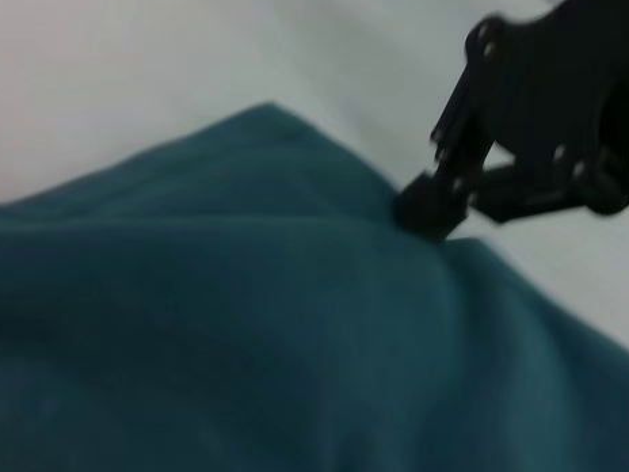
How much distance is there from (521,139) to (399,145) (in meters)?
0.119

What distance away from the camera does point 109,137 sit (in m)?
0.305

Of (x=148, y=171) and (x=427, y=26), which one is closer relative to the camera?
(x=148, y=171)

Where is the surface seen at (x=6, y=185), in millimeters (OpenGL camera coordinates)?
(-98, 16, -264)

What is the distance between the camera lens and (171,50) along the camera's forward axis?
0.366 meters

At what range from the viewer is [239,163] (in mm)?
333

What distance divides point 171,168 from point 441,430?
0.447 feet

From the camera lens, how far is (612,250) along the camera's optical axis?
449 millimetres

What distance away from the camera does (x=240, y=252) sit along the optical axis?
28.9 cm

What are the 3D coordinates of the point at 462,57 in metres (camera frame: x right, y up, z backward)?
(0.096, 0.116, -0.535)

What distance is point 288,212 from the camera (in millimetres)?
326

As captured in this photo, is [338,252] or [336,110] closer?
[338,252]

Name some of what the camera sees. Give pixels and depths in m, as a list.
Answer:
- shirt (222, 354): 0.260 m

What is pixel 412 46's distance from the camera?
1.663 feet

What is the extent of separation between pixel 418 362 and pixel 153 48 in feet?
0.586

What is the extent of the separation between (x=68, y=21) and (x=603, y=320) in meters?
0.276

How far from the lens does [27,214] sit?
0.260 metres

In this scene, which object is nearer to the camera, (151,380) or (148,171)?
(151,380)
